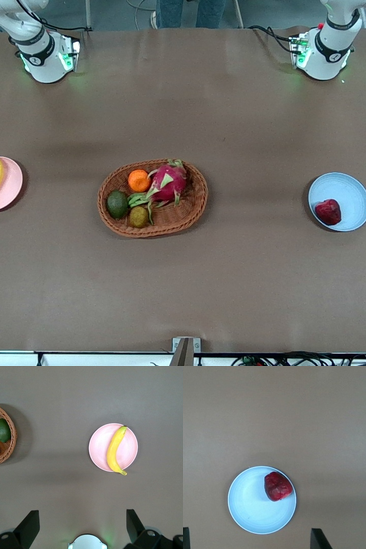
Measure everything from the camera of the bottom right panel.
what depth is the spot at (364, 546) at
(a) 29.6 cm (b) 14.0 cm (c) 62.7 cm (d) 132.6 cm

c

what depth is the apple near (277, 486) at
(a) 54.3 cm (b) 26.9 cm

a

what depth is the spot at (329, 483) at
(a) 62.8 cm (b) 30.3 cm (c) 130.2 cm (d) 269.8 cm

a

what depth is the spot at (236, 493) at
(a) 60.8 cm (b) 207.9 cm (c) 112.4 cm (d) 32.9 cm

a

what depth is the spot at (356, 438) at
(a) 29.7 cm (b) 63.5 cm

b

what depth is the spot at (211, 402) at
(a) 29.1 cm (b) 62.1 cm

b

